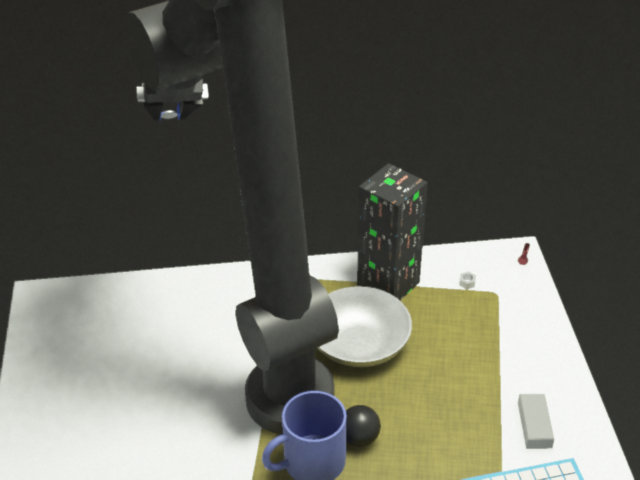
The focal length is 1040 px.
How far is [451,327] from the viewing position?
5.262 ft

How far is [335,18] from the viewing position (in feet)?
12.192

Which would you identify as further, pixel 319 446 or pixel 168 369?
pixel 168 369

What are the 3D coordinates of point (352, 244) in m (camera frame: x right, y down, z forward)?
(0.088, 0.012, 2.819)

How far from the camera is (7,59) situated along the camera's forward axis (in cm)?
353.3

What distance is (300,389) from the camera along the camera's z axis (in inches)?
56.36

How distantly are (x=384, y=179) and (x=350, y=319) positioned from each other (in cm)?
22.7

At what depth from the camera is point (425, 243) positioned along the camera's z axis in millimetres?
2819

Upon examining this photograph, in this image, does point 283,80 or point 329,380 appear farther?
point 329,380

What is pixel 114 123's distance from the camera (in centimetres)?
324.9

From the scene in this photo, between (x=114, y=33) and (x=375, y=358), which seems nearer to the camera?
(x=375, y=358)

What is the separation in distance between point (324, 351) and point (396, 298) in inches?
6.04

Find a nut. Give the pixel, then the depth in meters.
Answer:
[467,277], 1.679 meters

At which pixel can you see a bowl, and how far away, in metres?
(367, 327), 1.600 metres

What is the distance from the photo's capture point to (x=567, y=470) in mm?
1385

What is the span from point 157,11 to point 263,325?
0.409m

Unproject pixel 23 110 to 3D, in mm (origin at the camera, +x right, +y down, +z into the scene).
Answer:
(-940, -410, 3307)

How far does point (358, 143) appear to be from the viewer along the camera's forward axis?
10.365 ft

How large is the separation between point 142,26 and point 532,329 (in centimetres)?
76.1
